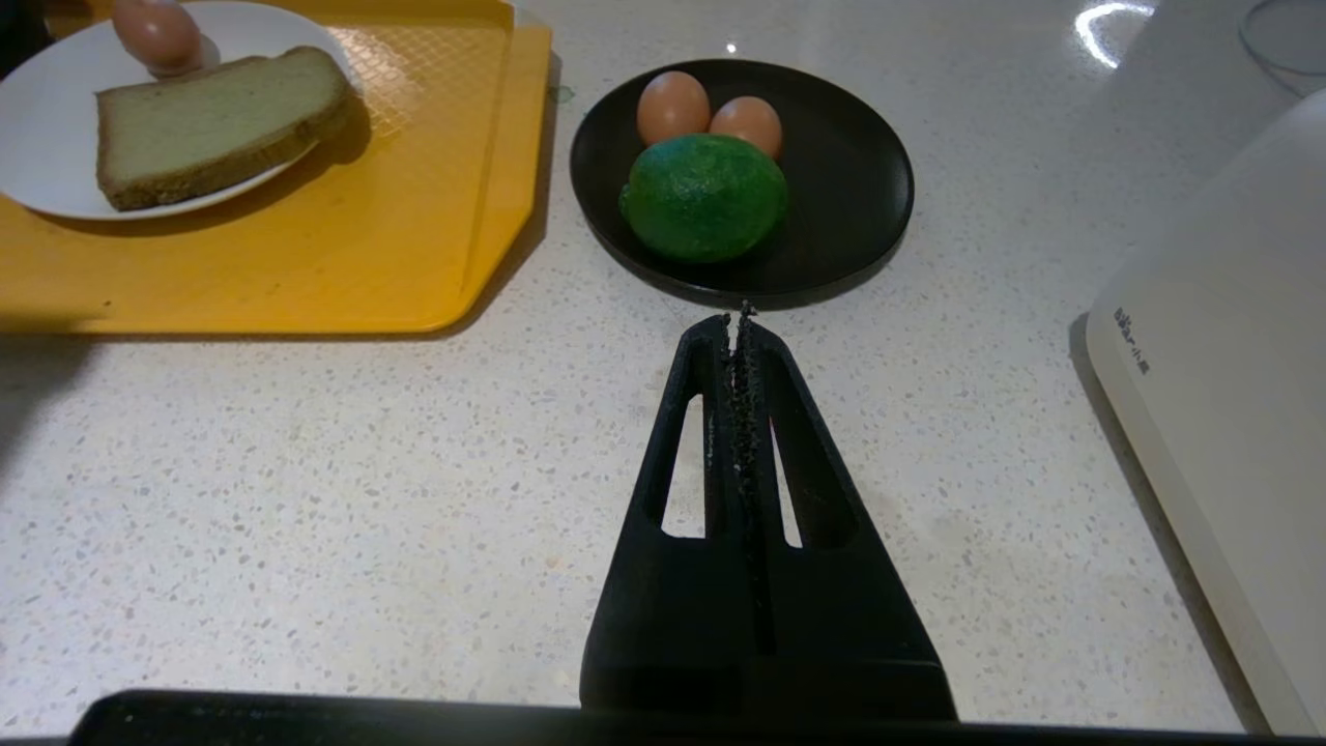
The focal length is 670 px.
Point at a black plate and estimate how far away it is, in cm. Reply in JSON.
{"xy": [844, 162], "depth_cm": 40.8}
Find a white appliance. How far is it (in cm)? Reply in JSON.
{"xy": [1208, 314], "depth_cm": 26.5}
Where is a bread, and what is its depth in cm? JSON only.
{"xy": [195, 131], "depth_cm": 36.6}
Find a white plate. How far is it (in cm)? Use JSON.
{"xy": [85, 65], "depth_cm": 41.2}
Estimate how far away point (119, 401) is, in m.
0.311
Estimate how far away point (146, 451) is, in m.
0.299
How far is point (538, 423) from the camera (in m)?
0.316
